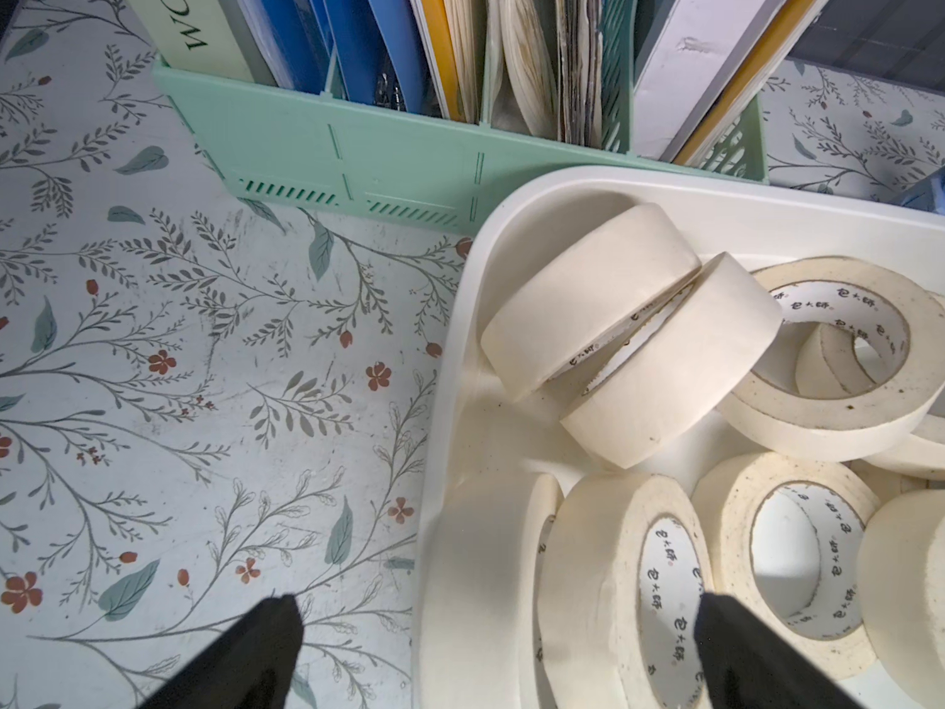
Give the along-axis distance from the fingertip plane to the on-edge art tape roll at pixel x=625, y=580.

5.3cm

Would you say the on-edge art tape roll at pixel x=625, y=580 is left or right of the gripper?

right

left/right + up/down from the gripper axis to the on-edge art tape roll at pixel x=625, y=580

5.3cm to the right, 5.5cm down

